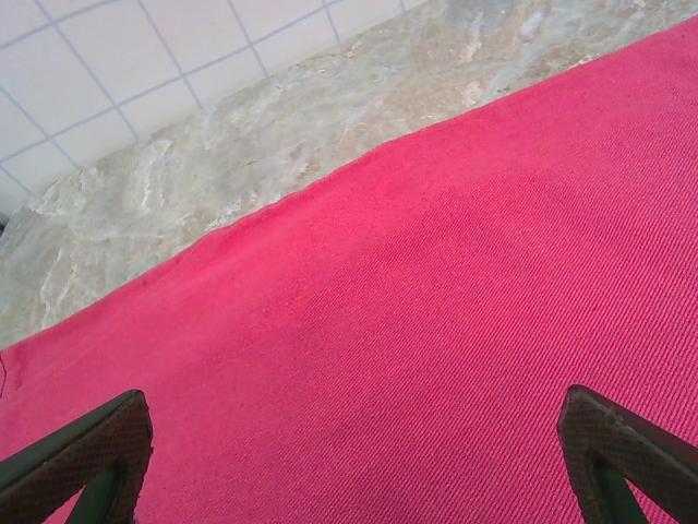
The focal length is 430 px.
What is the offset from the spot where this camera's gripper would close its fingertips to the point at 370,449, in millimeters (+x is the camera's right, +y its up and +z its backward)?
(7, -40, -74)

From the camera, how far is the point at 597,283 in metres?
0.180

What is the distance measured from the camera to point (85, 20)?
0.359 m

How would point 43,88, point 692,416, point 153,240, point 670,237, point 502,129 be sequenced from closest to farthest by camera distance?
point 692,416, point 670,237, point 502,129, point 153,240, point 43,88

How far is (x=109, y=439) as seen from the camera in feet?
0.263

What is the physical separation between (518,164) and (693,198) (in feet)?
0.265

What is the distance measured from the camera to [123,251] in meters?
0.317

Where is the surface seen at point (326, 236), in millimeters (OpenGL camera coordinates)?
(-12, 17, -252)

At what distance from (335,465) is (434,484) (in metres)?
0.040

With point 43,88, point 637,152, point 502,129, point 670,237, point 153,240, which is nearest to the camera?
point 670,237

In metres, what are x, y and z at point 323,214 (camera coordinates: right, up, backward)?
(-0.015, 0.032, -0.264)

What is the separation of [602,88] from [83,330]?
35.6 cm

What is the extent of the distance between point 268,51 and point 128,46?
12.5 cm

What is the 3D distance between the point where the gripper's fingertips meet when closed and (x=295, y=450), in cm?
9.8

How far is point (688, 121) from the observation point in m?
0.217

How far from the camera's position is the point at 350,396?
0.611 feet

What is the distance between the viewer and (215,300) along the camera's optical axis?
249 mm

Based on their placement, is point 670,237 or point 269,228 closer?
point 670,237

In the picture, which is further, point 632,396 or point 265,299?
point 265,299

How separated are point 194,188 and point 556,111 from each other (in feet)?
0.862

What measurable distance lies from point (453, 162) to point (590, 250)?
0.321 ft

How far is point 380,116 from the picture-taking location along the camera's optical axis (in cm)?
31.4

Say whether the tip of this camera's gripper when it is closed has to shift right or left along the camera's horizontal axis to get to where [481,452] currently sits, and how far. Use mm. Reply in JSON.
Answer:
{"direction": "right", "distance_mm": 48}

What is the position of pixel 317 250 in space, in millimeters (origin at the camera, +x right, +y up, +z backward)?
(-17, 9, -247)

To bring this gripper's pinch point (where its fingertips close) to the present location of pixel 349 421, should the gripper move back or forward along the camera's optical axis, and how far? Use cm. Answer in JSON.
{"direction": "forward", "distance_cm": 8.4}

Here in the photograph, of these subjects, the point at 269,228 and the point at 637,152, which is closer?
the point at 637,152

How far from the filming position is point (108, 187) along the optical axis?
391 mm
